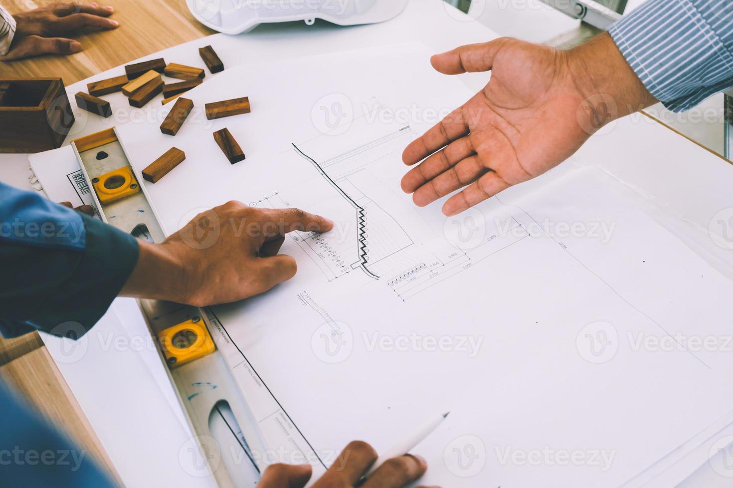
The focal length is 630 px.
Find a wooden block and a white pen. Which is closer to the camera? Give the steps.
Wooden block: pixel (227, 107), depth ≈ 71.4 cm
White pen: pixel (408, 442), depth ≈ 47.9 cm
Comparison: 47.9 < 71.4
Closer: white pen
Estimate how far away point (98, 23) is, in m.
0.85
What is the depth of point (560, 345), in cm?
52.8
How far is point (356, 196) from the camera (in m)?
0.65
